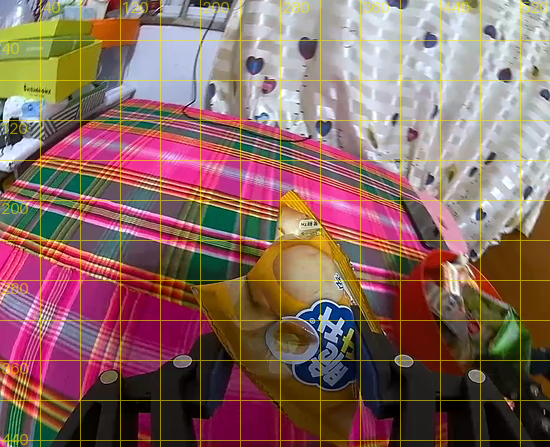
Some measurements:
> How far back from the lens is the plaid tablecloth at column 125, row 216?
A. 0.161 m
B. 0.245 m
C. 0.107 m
B
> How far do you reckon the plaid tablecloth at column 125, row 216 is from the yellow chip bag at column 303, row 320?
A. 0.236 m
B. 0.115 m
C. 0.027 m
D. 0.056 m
A
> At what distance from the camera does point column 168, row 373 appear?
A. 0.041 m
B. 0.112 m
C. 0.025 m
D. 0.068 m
D
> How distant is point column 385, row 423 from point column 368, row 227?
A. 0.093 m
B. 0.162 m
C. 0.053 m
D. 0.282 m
D
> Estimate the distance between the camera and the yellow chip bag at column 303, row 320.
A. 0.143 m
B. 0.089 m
B
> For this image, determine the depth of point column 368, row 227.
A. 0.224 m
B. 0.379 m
B
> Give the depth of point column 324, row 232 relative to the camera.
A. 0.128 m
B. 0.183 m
A
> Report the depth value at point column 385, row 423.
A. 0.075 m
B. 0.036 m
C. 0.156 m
C
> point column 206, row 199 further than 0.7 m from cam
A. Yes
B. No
B
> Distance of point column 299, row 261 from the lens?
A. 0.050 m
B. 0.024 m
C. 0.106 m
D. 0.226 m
C
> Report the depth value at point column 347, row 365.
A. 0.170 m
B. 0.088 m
B
